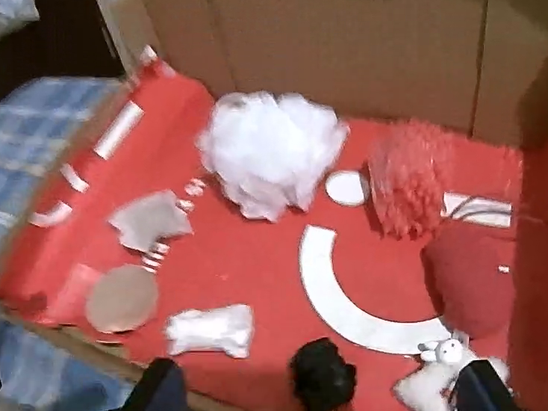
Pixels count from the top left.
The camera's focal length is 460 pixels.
Were the white bath puff at (x=275, y=156) and the red bath puff at (x=408, y=184) swapped, would the camera then see the white bath puff at (x=275, y=156) to the left or right of the red bath puff at (x=408, y=184)?
[A] left
[B] right

[B]

Between the black pom-pom and the red pouch, which would max() with key set to pixel x return, the red pouch or the black pom-pom?
[A] the black pom-pom
[B] the red pouch

[B]

From the camera's view, a person staring at the grey rag hears 'look at the red pouch'. Which way do they turn, right or left?
[A] left
[B] right

[B]

A guess about which side of the black pom-pom the red bath puff at (x=408, y=184) is on turned out correct. Which side was guessed, right or left?
[A] right
[B] left

[A]

In the camera's view, should the gripper head left or right to get from the white bath puff at (x=275, y=156) to the grey rag?
[A] left
[B] right

[A]

Which side edge of the image, right or left, would the shallow cardboard box at (x=360, y=25) reach if pushed sideways along the longest route out?
[A] left
[B] right

[A]

